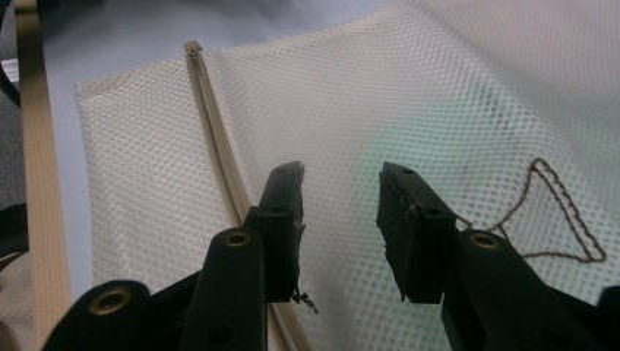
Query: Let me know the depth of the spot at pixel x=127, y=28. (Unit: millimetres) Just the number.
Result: 233
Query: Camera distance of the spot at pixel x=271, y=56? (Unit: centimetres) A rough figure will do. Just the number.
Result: 22
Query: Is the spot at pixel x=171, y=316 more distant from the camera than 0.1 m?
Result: No.
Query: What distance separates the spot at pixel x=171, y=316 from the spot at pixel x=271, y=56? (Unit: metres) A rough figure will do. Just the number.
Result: 0.19
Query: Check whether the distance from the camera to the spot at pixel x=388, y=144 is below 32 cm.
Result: Yes.
